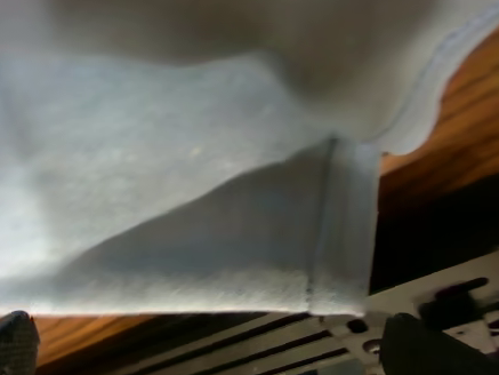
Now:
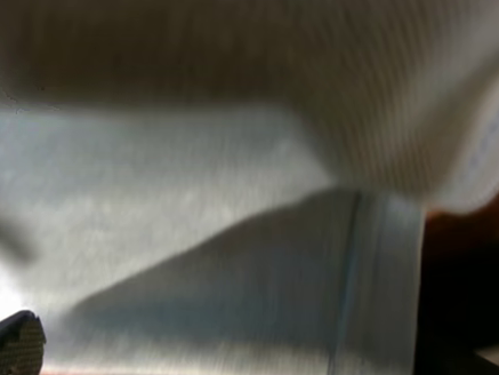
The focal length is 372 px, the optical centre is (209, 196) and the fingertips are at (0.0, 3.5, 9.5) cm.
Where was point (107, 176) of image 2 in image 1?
[132, 130]
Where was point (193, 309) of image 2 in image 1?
[195, 249]
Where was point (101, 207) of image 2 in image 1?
[123, 158]
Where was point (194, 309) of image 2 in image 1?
[196, 249]
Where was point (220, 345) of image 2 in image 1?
[221, 276]
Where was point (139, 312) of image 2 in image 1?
[150, 254]
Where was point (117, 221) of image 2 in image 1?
[135, 171]
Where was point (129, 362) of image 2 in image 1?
[142, 299]
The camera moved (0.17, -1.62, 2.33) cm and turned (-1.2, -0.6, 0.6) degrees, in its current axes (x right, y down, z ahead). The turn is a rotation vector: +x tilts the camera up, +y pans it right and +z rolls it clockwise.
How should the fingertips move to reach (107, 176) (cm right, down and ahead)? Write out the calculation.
Same point in image 1: (132, 130)
Lens distortion: small
Corrected for the turn = (132, 130) rotated by (1.2, 0.6, -0.6) degrees = (135, 123)
Shift in y = 123 - 176 = -53 px
Pixels from centre = 123 - 196 = -73 px
Depth = (focal length · move down - pixels from centre · move ahead) / shift = (372 · (-1.62) - (-73) · 2.33) / (-53) = (-602.64 - (-170.09)) / (-53) = -432.55 / (-53) = 8.2 cm
Right of the camera = (x - centre x) · depth / focal length = (107 - 209) · 8.2 / 372 = -2.2 cm
Down from the camera = (y - centre y) · depth / focal length = (176 - 196) · 8.2 / 372 = -0.4 cm
From the fingertips = (right, down, depth) - fingertips = (-2.2, -0.4, 8.2) - (0.0, 3.5, 9.5) = (-2.2, -3.9, -1.3) cm
Would closing now pinch that exact spot? no
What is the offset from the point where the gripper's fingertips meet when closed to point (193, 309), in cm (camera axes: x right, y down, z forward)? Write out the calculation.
Same point in image 1: (195, 249)
Lens distortion: small
Corrected for the turn = (195, 249) rotated by (1.2, 0.6, -0.6) degrees = (199, 241)
Shift in y = 241 - 309 = -68 px
Pixels from centre = 241 - 196 = 45 px
Depth = (focal length · move down - pixels from centre · move ahead) / shift = (372 · (-1.62) - 45 · 2.33) / (-68) = (-602.64 - 104.85) / (-68) = -707.49 / (-68) = 10.4 cm
Right of the camera = (x - centre x) · depth / focal length = (193 - 209) · 10.4 / 372 = -0.4 cm
Down from the camera = (y - centre y) · depth / focal length = (309 - 196) · 10.4 / 372 = 3.2 cm
From the fingertips = (right, down, depth) - fingertips = (-0.4, 3.2, 10.4) - (0.0, 3.5, 9.5) = (-0.4, -0.3, 0.9) cm
Would closing now pinch that exact spot? maybe
